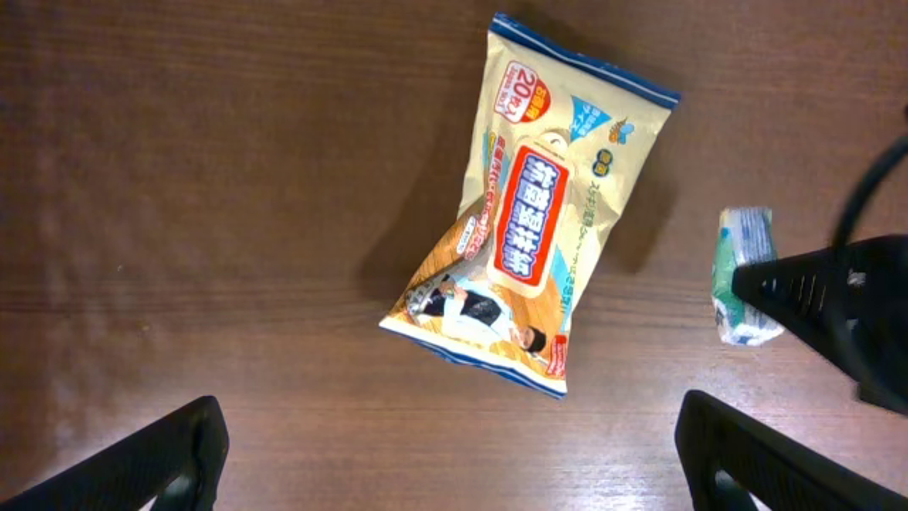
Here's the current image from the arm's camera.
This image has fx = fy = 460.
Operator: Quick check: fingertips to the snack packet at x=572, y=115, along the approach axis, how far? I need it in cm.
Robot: 24.3 centimetres.
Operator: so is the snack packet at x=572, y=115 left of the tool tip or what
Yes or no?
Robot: No.
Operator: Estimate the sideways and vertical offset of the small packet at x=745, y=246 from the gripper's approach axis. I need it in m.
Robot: Right by 0.167 metres / down by 0.039 metres.
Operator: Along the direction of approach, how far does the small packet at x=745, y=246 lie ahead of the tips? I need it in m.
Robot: 0.169 metres.
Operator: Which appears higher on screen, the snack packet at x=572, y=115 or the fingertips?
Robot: The snack packet at x=572, y=115.
